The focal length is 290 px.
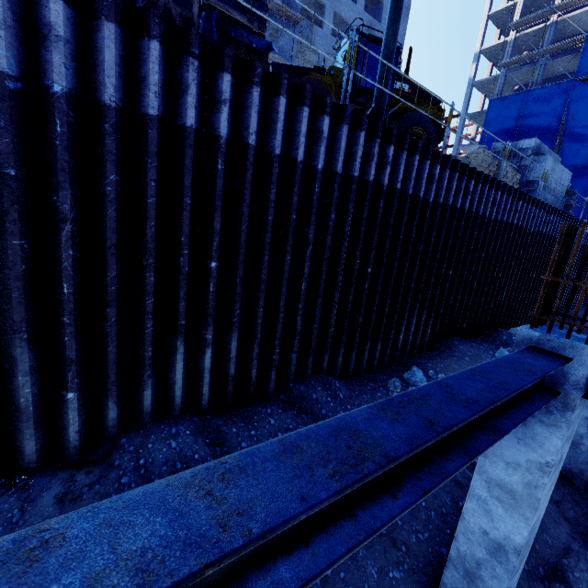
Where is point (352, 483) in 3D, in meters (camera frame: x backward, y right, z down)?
(-1.06, 0.21, 0.68)

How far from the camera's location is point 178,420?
5250 millimetres

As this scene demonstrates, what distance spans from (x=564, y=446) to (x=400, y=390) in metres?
4.95

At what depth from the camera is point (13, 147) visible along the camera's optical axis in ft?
11.0

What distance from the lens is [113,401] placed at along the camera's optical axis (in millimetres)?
4652

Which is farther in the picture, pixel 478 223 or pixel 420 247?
pixel 478 223

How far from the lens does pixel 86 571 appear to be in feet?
2.33

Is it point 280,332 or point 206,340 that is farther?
point 280,332

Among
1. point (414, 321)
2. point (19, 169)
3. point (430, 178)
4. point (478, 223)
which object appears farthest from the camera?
point (478, 223)

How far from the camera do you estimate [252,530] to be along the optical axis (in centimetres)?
85

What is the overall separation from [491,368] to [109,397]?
510 centimetres

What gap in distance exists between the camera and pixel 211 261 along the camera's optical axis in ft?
16.4

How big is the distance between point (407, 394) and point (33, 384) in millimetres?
4861

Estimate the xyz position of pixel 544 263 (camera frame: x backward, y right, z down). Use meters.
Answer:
(-14.72, 12.53, -1.54)

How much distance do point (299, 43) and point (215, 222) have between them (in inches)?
1415

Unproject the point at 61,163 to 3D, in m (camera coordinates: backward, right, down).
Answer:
(-3.61, -2.86, -1.61)

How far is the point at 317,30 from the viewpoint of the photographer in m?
29.8

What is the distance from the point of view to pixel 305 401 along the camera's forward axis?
6559 mm

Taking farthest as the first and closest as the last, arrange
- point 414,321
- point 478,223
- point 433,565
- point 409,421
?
point 478,223, point 414,321, point 433,565, point 409,421

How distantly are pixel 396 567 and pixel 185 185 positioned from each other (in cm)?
641

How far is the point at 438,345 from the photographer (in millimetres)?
10398

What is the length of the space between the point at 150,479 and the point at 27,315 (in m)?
2.88

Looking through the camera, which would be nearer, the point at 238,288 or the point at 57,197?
the point at 57,197
